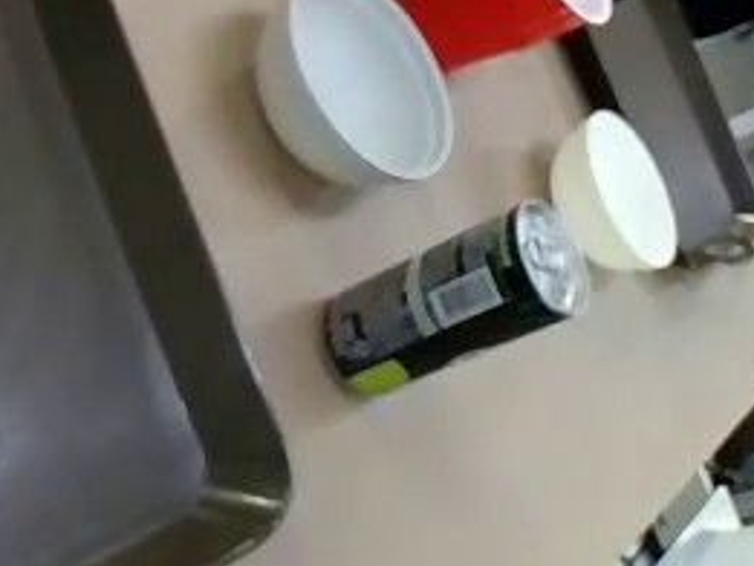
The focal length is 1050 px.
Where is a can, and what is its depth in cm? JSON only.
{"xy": [504, 278], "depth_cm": 41.3}
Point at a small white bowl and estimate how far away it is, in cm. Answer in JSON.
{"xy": [388, 88], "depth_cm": 54.5}
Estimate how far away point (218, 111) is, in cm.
47.6
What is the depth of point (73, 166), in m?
0.402
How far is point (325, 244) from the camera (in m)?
0.512
